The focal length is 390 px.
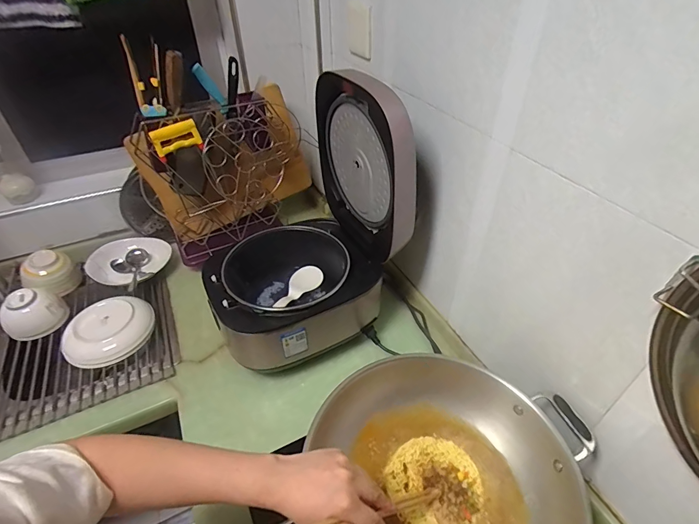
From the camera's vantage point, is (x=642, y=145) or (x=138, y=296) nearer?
(x=642, y=145)

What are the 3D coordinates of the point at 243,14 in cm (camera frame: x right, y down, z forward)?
(-25.3, -59.2, 92.6)

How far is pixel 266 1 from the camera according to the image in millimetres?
941

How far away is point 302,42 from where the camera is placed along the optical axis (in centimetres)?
100.9

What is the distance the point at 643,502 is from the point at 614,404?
137 mm

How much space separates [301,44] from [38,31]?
59.0 cm

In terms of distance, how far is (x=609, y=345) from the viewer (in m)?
0.47

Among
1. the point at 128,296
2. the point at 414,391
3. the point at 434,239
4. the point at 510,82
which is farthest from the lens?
the point at 128,296

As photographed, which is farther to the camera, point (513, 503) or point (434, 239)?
point (434, 239)

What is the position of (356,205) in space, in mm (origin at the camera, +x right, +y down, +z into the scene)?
(14, -111, 760)

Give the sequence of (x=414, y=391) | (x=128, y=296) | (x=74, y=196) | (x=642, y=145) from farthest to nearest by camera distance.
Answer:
(x=74, y=196) > (x=128, y=296) > (x=414, y=391) > (x=642, y=145)

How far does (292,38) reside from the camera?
101.0cm

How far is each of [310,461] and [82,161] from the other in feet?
3.43

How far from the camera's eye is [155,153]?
778 mm

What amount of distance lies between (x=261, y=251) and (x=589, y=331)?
0.62 m

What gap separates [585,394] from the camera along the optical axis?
1.722 feet

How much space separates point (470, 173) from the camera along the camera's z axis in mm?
612

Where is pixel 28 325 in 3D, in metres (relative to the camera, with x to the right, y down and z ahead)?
(-0.688, 0.137, 0.832)

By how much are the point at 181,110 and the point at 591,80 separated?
711mm

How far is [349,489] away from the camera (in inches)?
14.46

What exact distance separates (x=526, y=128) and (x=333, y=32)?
0.61 m

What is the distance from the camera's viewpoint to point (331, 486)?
14.63 inches

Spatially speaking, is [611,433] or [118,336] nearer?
[611,433]
